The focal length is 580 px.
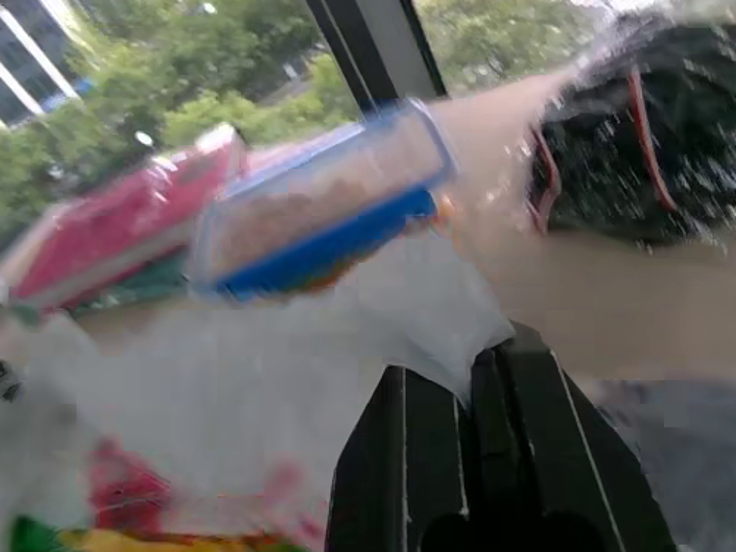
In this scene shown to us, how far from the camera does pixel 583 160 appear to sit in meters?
0.325

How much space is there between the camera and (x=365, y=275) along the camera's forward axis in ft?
0.310

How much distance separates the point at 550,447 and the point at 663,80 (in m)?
0.320

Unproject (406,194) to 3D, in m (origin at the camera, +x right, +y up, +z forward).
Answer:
(0.024, 0.050, 0.358)

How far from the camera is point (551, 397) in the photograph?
0.228 ft

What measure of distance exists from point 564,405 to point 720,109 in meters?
0.306

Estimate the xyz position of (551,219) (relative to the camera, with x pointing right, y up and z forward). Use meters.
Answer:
(0.114, 0.035, 0.353)

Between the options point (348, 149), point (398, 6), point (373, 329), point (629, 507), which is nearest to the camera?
point (629, 507)

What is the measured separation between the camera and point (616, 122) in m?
0.315

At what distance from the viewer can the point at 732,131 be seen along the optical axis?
0.971 ft

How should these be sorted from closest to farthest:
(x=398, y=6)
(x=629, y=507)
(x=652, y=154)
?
(x=629, y=507) < (x=652, y=154) < (x=398, y=6)

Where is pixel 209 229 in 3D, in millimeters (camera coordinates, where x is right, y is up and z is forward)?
(-120, 35, 450)

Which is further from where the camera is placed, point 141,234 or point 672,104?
point 141,234

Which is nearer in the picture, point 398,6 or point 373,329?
point 373,329

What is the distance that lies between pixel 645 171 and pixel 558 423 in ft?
0.927

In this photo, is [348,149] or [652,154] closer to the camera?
[652,154]

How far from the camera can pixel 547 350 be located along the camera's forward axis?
0.260 ft

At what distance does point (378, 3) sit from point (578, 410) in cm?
89.5

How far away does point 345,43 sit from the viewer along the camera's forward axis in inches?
32.62

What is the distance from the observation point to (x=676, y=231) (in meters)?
0.300

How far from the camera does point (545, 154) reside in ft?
1.138

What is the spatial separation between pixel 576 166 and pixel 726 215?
0.271 feet
